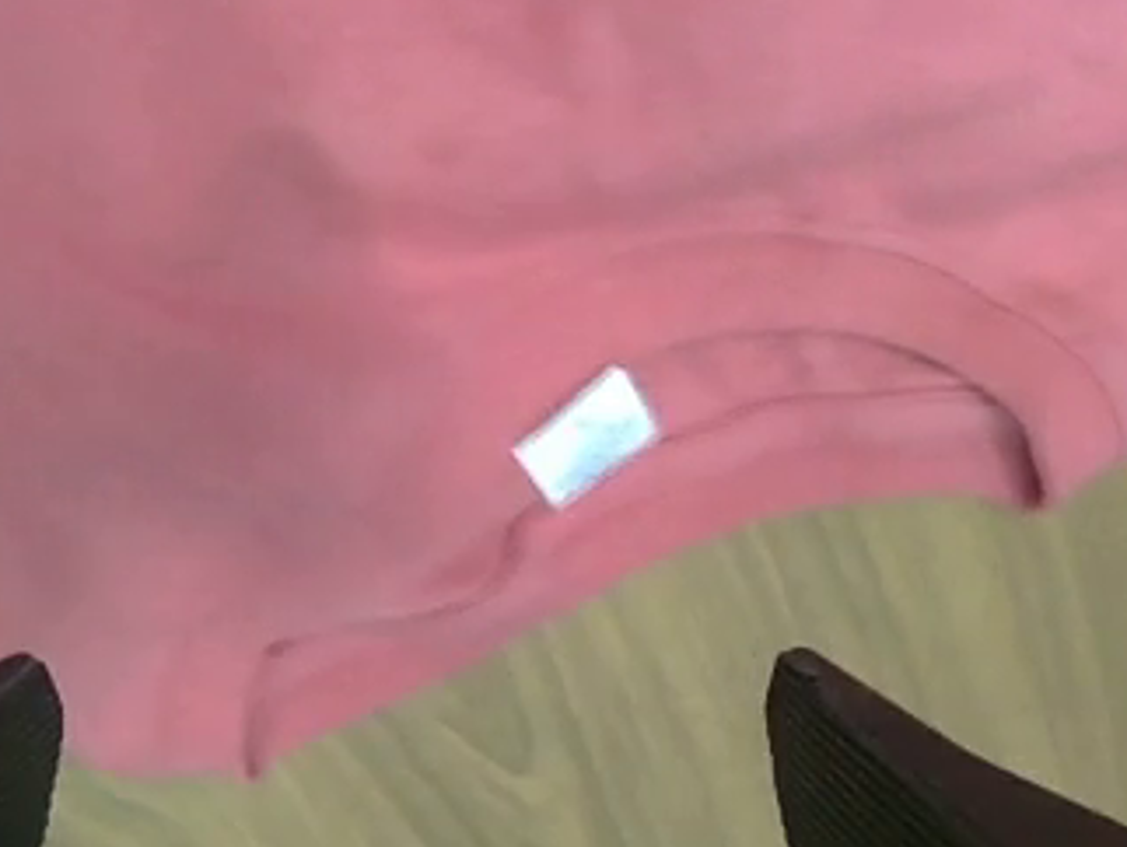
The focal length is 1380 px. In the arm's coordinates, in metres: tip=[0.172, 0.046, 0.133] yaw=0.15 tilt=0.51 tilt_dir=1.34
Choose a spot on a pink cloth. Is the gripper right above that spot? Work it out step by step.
Pink cloth: pixel (19, 148)
Spot straight below the gripper: (295, 353)
Error right in the image ≈ -0.045 m
Error up in the image ≈ 0.041 m
Image right, in the arm's axes = (cos(yaw), sin(yaw)) = (cos(0.15), sin(0.15)) = (0.989, 0.149)
Image up, in the arm's axes = (-sin(yaw), cos(yaw)) = (-0.149, 0.989)
Move = error right * image right + error up * image up = -0.045 * (0.989, 0.149) + 0.041 * (-0.149, 0.989) = (-0.051, 0.034) m
New position = tip + move = (0.172, 0.046) + (-0.051, 0.034) = (0.121, 0.080) m
Length of the move = sqrt((-0.051)^2 + 0.034^2) = 0.061 m
Lined up (within 0.02 m)? 0.061 >= 0.02, so no
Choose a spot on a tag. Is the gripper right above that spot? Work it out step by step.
Tag: pixel (603, 428)
Spot straight below the gripper: (295, 353)
Error right in the image ≈ 0.061 m
Error up in the image ≈ -0.020 m
Image right, in the arm's axes = (cos(yaw), sin(yaw)) = (cos(0.15), sin(0.15)) = (0.989, 0.149)
Image up, in the arm's axes = (-sin(yaw), cos(yaw)) = (-0.149, 0.989)
Move = error right * image right + error up * image up = 0.061 * (0.989, 0.149) + (-0.020) * (-0.149, 0.989) = (0.063, -0.011) m
New position = tip + move = (0.172, 0.046) + (0.063, -0.011) = (0.235, 0.035) m
Length of the move = sqrt(0.063^2 + (-0.011)^2) = 0.064 m
Lined up (within 0.02 m)? 0.064 >= 0.02, so no
